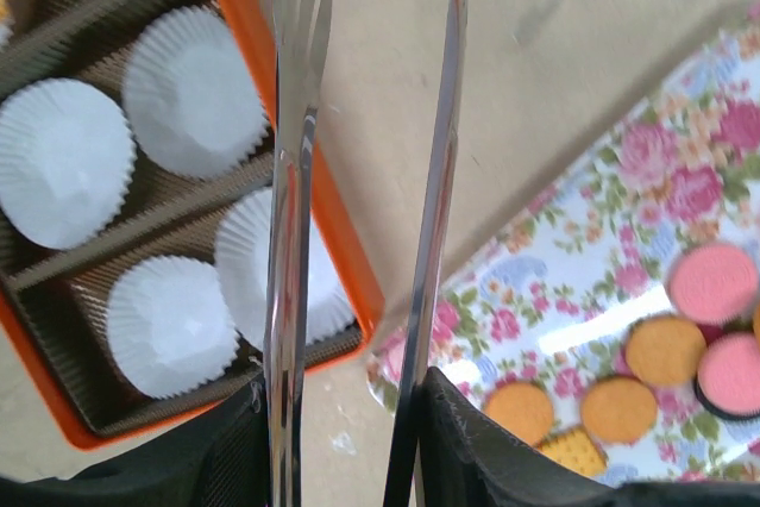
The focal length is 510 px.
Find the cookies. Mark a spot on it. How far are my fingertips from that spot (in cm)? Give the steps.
Where the fingertips would meet: at (356, 377), depth ≈ 14.8 cm
Cookies: at (714, 285), depth ≈ 27.8 cm
Forward = object depth − fingertip depth = 27.8 − 14.8 = 13.0 cm
Right of the fingertips ≈ 18.9 cm
Down from the fingertips ≈ -2.8 cm
Distance = √(forward² + right² + down²) = √(13.0² + 18.9² + (-2.8)²) = 23.1 cm
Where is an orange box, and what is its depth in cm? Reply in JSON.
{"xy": [347, 255], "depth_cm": 26.3}
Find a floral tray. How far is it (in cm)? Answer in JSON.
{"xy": [609, 202], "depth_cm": 28.2}
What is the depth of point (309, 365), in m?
0.274
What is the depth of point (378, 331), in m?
0.314
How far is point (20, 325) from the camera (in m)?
0.295
